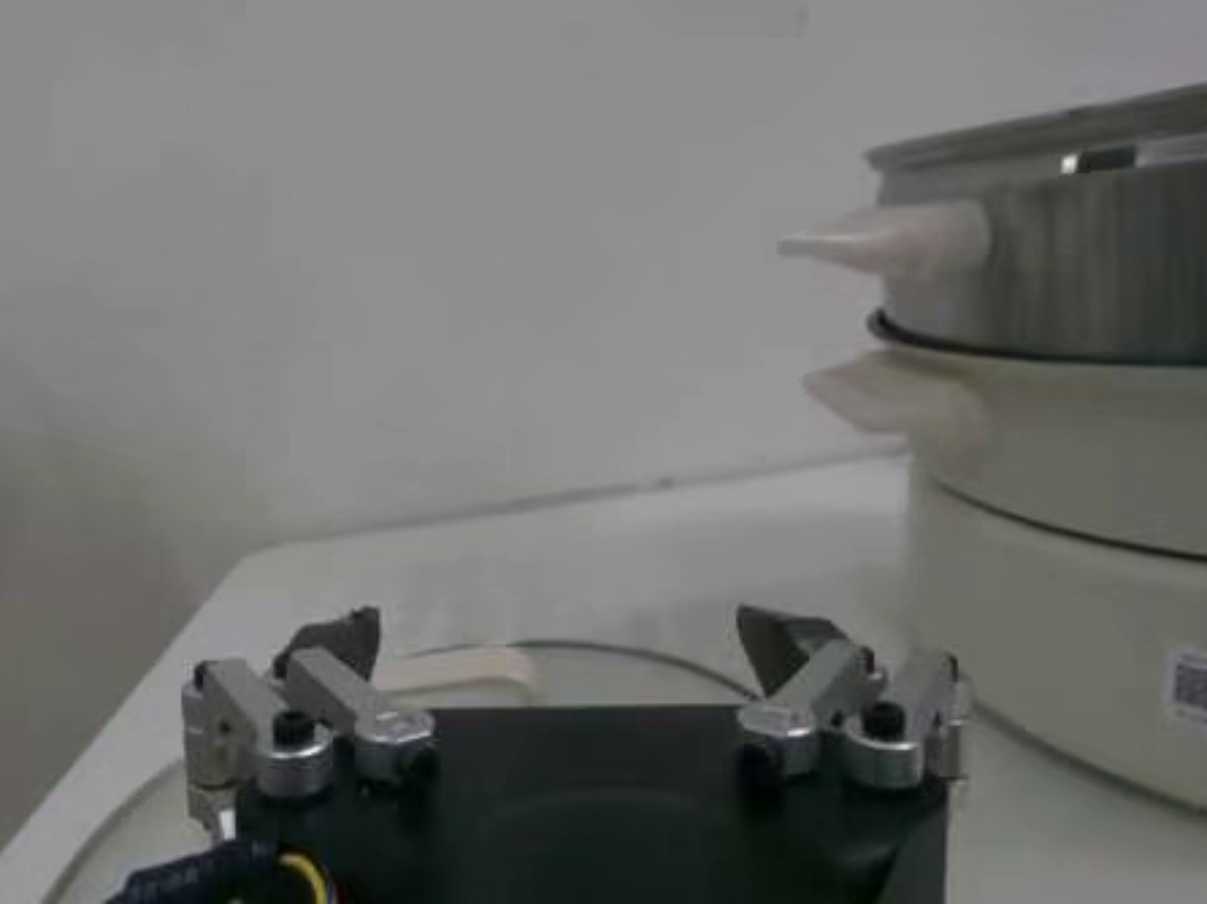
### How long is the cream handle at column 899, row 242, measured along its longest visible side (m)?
0.075 m

